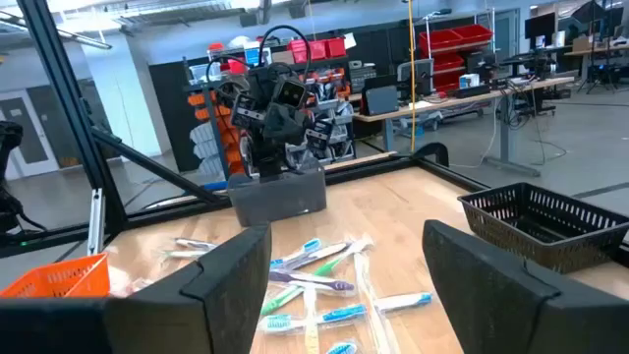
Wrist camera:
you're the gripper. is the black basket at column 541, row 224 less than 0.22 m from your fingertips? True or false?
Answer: False
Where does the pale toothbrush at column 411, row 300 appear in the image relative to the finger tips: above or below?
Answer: Below
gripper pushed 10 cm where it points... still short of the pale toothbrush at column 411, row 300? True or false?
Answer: True
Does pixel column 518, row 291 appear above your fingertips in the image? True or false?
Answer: False
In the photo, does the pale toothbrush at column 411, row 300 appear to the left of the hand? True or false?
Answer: False
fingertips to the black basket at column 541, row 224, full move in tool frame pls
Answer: 0.299 m right, then 0.156 m down, then 0.287 m forward
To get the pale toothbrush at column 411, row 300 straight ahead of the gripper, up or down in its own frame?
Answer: Down
